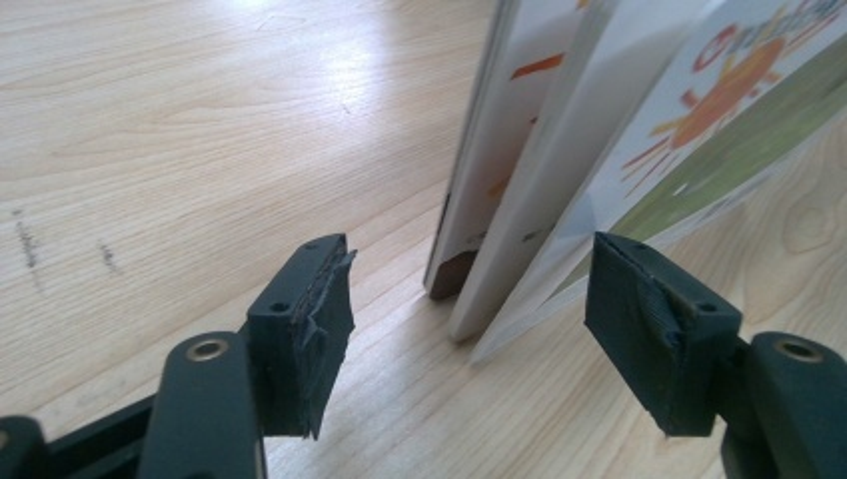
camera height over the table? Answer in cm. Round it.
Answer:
14
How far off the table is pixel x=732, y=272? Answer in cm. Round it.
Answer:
0
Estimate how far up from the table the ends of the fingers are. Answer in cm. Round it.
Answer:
5
